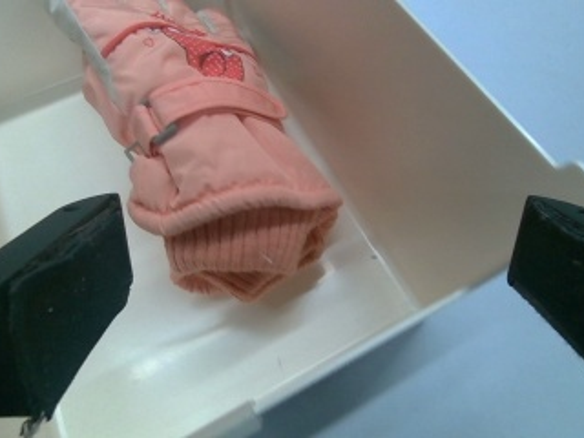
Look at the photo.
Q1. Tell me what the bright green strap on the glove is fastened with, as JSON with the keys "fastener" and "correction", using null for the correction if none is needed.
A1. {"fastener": "buckle", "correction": "the strap is pink, not bright green"}

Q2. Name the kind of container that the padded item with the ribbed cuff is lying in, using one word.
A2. box

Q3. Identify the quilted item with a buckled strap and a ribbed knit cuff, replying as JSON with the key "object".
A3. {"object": "glove"}

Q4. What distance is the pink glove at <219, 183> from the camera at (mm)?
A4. 152

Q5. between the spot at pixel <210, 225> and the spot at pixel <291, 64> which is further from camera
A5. spot at pixel <291, 64>

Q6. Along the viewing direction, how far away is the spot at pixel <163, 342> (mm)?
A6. 223

